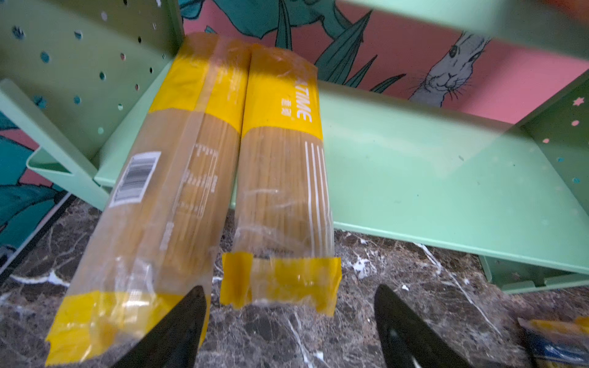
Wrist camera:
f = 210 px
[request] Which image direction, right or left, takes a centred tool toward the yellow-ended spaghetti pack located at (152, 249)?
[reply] Left.
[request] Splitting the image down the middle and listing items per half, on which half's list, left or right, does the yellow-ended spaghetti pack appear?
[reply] Left.
